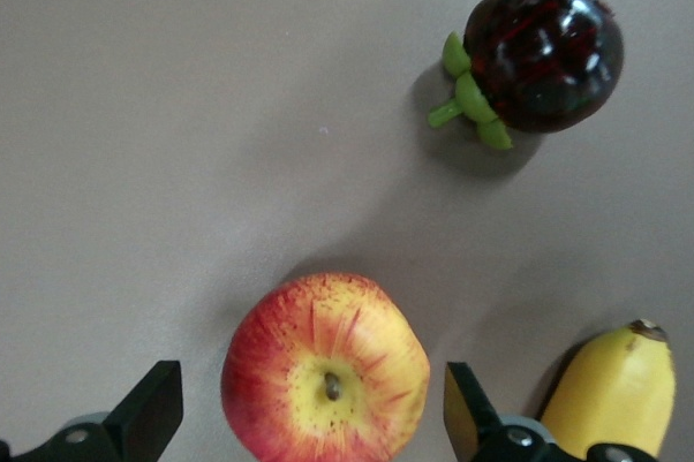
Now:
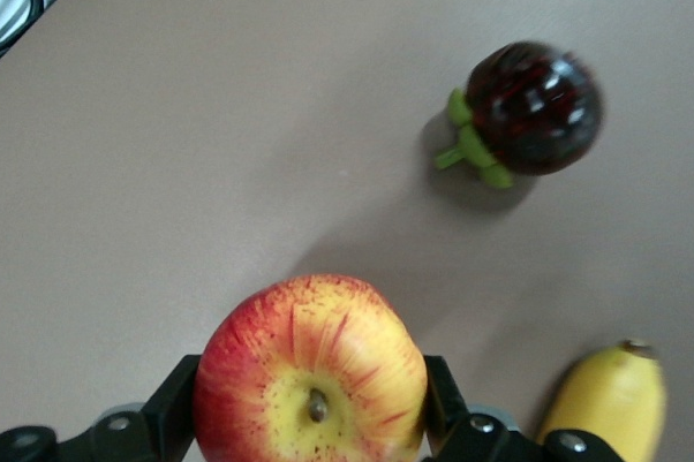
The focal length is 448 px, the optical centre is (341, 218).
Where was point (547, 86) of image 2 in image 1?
[559, 24]
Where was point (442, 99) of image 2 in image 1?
[437, 47]
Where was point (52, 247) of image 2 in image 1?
out of view
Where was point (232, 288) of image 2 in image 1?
[198, 261]
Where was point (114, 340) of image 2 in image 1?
[65, 319]
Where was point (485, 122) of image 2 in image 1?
[486, 69]
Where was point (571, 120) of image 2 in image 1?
[588, 64]
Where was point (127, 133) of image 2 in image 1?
[77, 84]
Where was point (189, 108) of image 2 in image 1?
[149, 57]
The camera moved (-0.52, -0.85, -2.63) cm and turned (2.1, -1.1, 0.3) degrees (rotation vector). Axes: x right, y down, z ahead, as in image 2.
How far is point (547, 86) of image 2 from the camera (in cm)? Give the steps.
In image 1: (559, 24)
Lens distortion: small
Without the rotation = (559, 24) rotated by (-2.1, 1.1, -0.3) degrees = (565, 40)
Disparity in y = 40 - 86 = -46 px
Pixels from centre = 40 - 218 = -178 px
Depth = (focal length × move down - pixels from centre × move ahead) / disparity = (448 × (-0.85) - (-178) × (-2.63)) / (-46) = (-380.8 - 468.14) / (-46) = -848.94 / (-46) = 18.5 cm
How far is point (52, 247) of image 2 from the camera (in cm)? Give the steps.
In image 1: out of view, so can't triangulate
Estimated depth ≈ 23.9 cm
